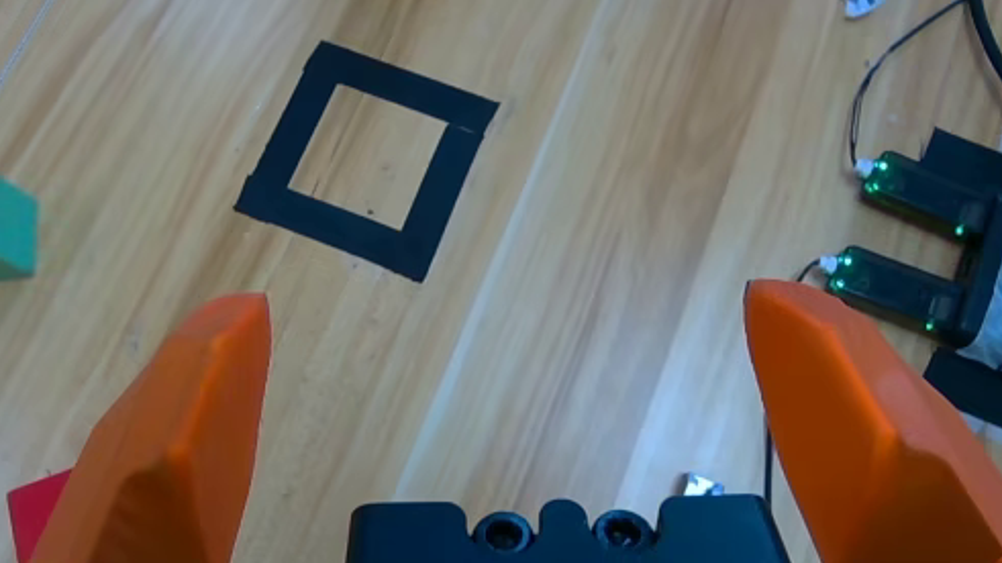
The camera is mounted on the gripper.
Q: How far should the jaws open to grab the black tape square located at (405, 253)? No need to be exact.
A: Looks like 10cm.
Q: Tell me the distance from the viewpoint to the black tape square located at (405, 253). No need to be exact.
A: Somewhere near 39cm.
